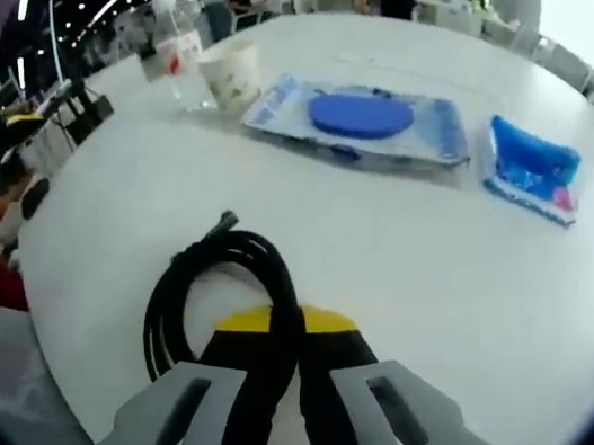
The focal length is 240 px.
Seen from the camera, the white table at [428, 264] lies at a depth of 134 millimeters.
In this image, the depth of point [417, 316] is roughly 119 millimeters.
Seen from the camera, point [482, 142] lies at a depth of 185 millimeters.
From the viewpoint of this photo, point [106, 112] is 1206 millimeters away.
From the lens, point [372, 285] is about 134 millimeters away.
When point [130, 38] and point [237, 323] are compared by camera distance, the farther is point [130, 38].
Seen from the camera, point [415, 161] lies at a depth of 168 millimeters.
